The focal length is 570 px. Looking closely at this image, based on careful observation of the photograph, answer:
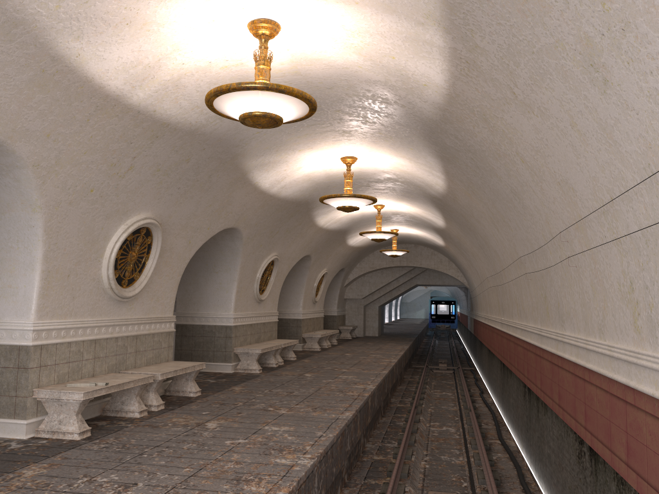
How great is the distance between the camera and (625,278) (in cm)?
381

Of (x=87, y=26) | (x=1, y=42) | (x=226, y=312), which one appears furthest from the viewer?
(x=226, y=312)

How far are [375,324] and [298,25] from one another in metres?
22.0

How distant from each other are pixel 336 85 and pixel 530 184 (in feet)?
8.15

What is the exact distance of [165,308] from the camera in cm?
904

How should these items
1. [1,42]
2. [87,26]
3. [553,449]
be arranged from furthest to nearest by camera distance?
[553,449], [87,26], [1,42]

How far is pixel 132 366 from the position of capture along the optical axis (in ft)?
26.6

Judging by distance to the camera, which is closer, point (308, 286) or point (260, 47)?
point (260, 47)

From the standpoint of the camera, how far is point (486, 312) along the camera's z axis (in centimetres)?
1677

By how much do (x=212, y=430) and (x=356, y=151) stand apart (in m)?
5.04

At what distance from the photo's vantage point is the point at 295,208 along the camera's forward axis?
1230 cm

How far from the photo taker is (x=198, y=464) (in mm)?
5219

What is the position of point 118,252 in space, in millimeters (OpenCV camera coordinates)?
(-2758, 71, 7446)

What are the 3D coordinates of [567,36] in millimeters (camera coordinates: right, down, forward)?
(1275, -1127, 3052)

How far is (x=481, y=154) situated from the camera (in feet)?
21.3

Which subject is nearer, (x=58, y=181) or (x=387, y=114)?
(x=58, y=181)

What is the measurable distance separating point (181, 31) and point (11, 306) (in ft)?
11.5

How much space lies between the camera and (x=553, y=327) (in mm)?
6592

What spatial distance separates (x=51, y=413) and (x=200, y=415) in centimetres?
186

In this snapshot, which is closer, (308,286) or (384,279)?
(308,286)

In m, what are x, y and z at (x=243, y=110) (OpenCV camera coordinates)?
(-0.75, -1.19, 4.99)

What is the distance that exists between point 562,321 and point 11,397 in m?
5.92

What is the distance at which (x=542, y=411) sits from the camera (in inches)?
314
